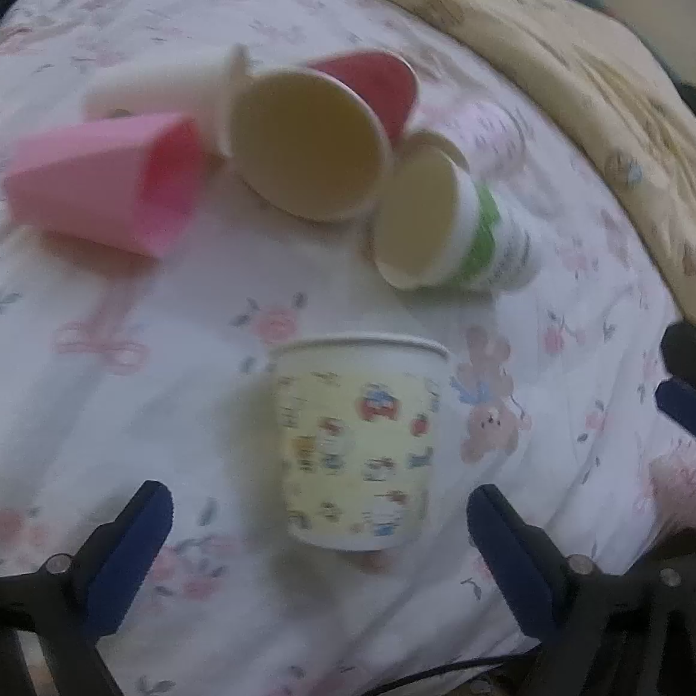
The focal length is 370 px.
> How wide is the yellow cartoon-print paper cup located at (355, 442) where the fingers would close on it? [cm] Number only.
5.8
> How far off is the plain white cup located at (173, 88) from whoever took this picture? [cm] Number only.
12.5
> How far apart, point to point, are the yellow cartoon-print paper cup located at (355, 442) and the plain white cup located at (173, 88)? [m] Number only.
0.180
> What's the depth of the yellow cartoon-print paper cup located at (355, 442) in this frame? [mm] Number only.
115
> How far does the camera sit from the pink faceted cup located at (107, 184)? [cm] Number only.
11.0
